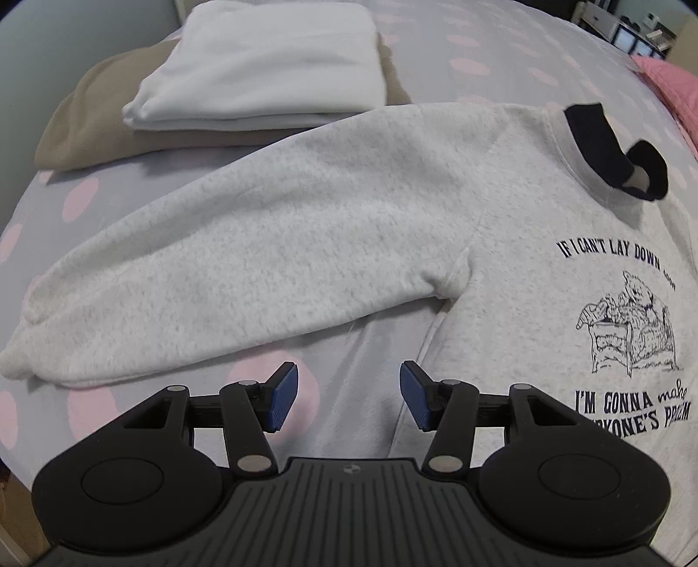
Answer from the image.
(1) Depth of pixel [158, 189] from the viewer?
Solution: 26.3 centimeters.
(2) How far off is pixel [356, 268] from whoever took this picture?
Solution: 20.4 centimeters.
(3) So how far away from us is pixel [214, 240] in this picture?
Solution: 22.1 centimeters.
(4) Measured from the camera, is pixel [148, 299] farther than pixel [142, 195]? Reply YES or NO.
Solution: NO.
